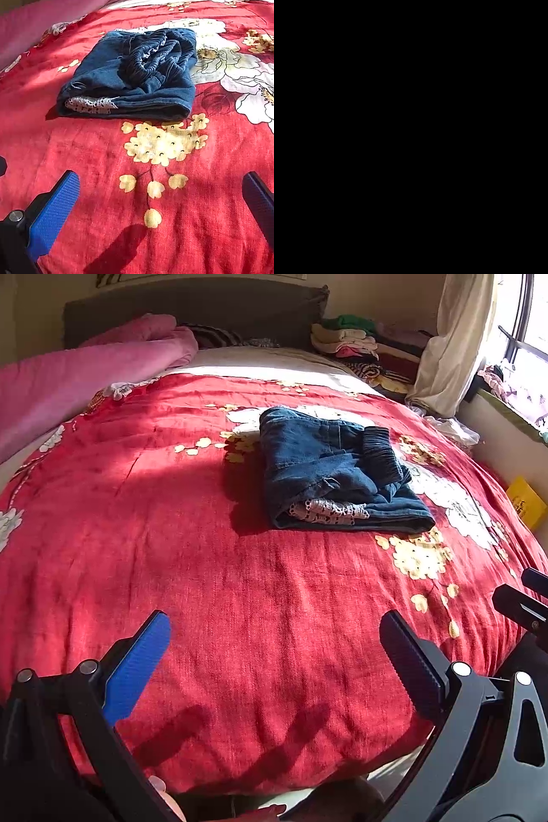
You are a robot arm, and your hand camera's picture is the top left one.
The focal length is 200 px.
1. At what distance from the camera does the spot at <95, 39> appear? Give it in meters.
About 0.458 m
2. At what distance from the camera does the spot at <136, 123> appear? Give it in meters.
About 0.239 m
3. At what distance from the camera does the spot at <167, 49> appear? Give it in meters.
About 0.243 m
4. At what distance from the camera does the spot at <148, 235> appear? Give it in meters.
About 0.162 m
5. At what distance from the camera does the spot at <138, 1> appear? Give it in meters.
About 0.759 m
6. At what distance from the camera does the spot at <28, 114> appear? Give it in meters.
About 0.315 m
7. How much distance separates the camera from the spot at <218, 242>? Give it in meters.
About 0.141 m
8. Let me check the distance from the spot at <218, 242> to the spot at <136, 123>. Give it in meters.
About 0.157 m
